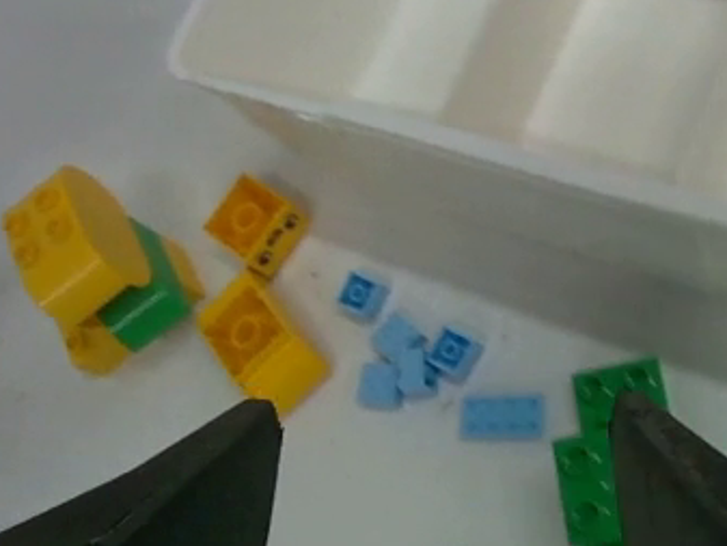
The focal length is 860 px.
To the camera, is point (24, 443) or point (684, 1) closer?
point (684, 1)

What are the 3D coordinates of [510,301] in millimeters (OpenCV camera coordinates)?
(57, 11, 328)

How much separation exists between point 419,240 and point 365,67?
3.61 inches

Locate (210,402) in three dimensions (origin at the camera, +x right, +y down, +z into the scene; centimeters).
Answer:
(-6.5, 5.6, 37.6)

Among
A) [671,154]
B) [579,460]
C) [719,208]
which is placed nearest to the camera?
[719,208]

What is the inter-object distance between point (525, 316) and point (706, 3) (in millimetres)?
145

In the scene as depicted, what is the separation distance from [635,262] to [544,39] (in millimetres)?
97

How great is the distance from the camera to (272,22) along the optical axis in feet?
1.146

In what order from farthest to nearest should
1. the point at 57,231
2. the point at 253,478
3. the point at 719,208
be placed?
the point at 57,231 → the point at 719,208 → the point at 253,478

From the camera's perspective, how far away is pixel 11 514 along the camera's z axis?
15.94 inches

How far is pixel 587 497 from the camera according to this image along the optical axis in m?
0.255

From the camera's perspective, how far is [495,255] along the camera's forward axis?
338mm

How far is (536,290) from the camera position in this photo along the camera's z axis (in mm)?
325

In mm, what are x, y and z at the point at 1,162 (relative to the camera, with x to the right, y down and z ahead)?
(-195, -59, 493)

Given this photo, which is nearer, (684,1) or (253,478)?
(253,478)

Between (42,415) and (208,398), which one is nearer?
(208,398)

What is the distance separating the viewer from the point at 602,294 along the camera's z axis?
0.312 meters

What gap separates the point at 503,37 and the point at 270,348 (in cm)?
14.8

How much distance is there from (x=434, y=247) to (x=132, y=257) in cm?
12.2

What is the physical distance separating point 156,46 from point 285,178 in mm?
126

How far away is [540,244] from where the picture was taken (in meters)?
0.330

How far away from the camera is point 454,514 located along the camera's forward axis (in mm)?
310

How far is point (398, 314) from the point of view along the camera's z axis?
0.341 metres
